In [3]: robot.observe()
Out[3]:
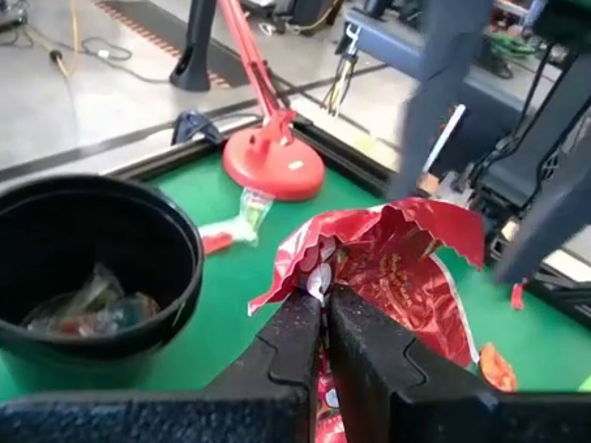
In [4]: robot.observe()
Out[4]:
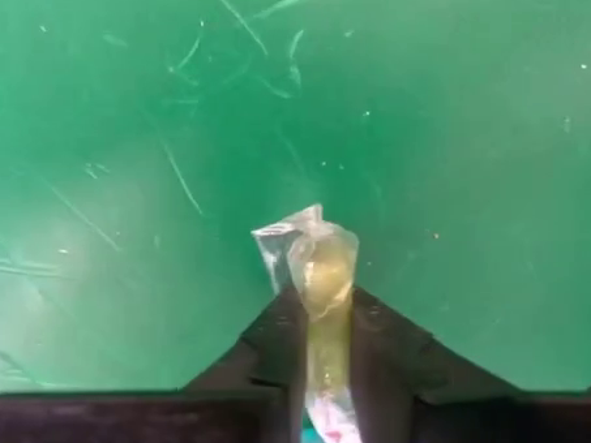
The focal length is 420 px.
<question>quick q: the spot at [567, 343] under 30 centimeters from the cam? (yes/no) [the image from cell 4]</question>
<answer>yes</answer>
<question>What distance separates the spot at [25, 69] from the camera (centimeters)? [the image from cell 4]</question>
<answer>Somewhere near 7.7 centimeters.</answer>
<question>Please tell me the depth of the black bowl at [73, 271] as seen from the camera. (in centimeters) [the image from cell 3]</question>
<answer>About 35.3 centimeters.</answer>
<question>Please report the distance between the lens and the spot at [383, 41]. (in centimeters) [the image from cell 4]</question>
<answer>Roughly 8.7 centimeters.</answer>
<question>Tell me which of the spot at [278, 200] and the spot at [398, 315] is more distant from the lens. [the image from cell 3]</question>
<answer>The spot at [278, 200], by depth.</answer>
